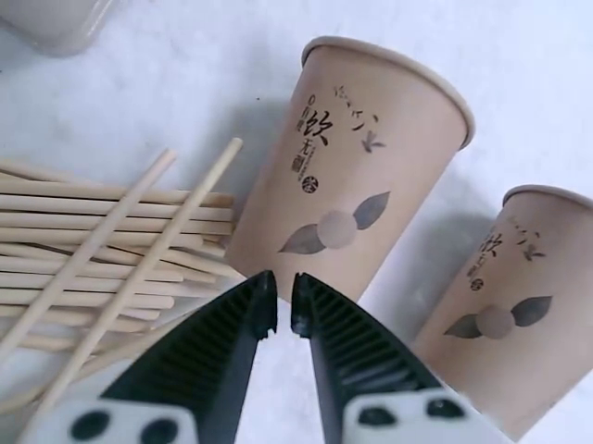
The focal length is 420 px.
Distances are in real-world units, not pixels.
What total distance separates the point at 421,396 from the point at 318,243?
0.228 ft

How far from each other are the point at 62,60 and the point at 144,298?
0.111 metres

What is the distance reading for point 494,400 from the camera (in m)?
0.158

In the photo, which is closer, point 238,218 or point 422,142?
point 422,142

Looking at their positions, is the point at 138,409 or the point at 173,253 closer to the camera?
the point at 138,409

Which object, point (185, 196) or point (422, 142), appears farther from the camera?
point (185, 196)

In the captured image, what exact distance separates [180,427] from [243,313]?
0.040m

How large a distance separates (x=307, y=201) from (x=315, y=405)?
115 mm

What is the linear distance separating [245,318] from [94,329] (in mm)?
100

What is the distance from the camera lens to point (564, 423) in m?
0.229

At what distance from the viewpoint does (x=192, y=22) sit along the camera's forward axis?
0.200m

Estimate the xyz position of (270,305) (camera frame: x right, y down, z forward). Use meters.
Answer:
(-0.006, 0.027, 0.125)

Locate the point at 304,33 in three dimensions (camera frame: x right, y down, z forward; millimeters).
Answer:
(7, -92, 212)

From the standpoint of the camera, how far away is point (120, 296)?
0.589 feet

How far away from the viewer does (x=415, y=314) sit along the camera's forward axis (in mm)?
219

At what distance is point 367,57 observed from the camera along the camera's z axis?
0.129 m

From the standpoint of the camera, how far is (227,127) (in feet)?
0.660

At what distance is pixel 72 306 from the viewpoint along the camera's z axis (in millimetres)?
180

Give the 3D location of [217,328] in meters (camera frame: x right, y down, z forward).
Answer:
(-0.018, 0.028, 0.104)

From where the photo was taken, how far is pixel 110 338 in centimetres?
18.4

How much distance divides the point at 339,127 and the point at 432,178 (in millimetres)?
39

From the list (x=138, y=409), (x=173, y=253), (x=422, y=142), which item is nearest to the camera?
(x=138, y=409)

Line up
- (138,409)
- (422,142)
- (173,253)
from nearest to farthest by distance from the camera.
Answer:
(138,409) → (422,142) → (173,253)
